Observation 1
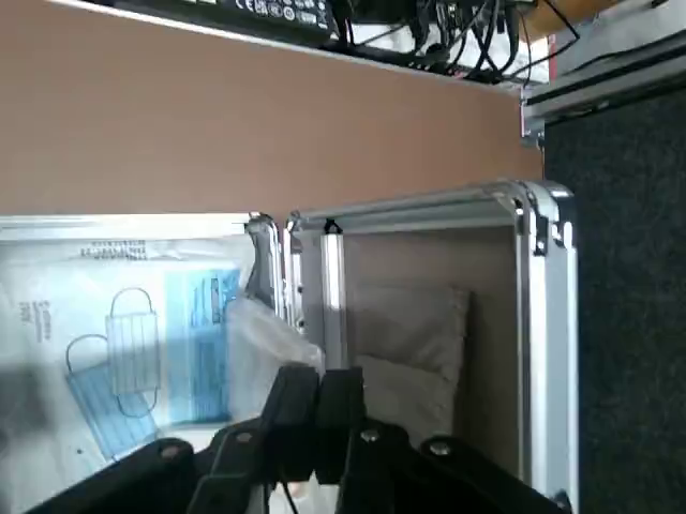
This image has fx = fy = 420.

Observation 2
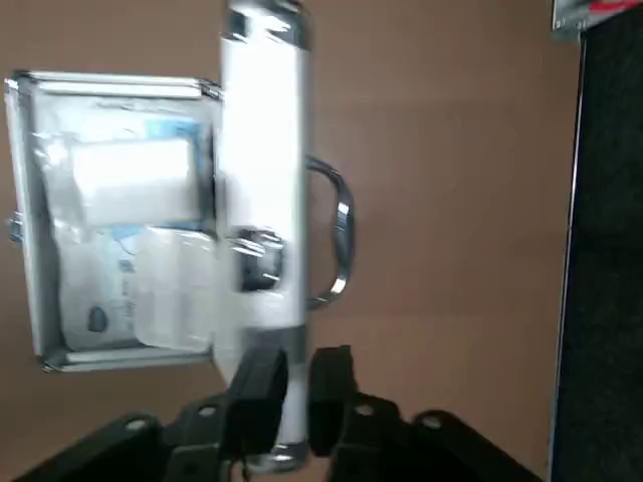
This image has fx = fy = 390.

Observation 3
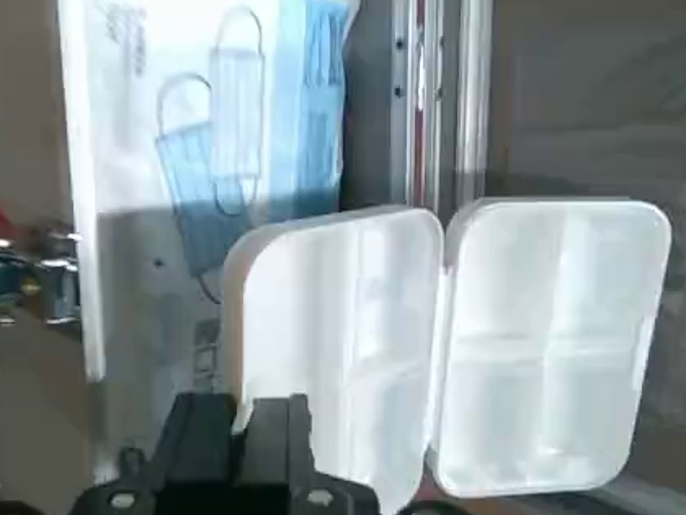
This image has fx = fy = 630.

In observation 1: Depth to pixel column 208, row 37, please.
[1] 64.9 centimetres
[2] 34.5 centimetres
[2] 34.5 centimetres

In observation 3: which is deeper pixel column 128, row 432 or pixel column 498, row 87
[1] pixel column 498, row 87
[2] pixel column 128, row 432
[1] pixel column 498, row 87

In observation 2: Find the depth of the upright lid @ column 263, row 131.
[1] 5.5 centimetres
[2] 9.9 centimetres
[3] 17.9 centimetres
[3] 17.9 centimetres

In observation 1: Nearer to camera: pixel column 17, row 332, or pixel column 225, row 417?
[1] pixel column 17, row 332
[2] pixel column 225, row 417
[1] pixel column 17, row 332

